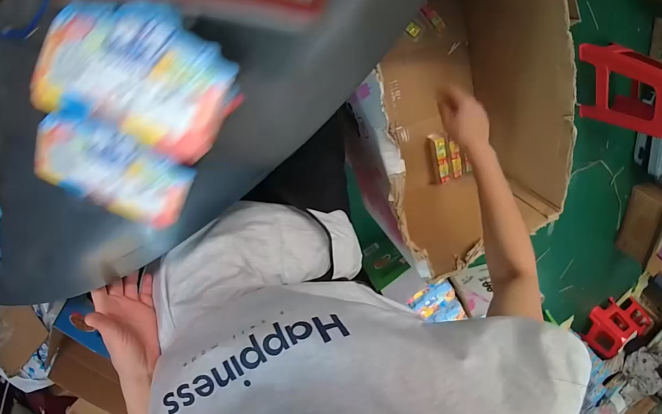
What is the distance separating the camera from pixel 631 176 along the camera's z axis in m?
1.755

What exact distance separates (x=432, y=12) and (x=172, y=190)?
2.164 ft

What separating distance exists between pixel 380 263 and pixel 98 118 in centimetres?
103.5

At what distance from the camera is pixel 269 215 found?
0.397 metres

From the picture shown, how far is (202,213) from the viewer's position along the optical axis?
0.933 ft

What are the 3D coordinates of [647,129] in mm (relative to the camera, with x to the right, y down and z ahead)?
(1358, -368, 952)

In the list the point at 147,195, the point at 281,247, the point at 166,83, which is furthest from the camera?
the point at 281,247

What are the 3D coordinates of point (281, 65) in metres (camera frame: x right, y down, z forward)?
(-0.040, -0.109, 0.242)

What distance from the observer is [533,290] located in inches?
14.47

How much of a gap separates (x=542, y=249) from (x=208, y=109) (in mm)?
1880

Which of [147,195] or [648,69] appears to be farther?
[648,69]

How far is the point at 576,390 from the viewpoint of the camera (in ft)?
0.559

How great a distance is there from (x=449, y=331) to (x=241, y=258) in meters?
0.225

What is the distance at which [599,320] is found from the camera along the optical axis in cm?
253.3

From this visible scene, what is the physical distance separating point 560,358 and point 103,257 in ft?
1.332

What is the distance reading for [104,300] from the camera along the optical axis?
1.017 feet

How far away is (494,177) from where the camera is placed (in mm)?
451

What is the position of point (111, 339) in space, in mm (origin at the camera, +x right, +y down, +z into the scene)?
(-233, 132, 276)

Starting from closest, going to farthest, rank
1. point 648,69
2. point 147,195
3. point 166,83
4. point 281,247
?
point 166,83
point 147,195
point 281,247
point 648,69

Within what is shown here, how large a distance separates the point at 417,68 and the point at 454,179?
296mm

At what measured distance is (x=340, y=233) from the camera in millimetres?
428

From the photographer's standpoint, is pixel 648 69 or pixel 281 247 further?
pixel 648 69
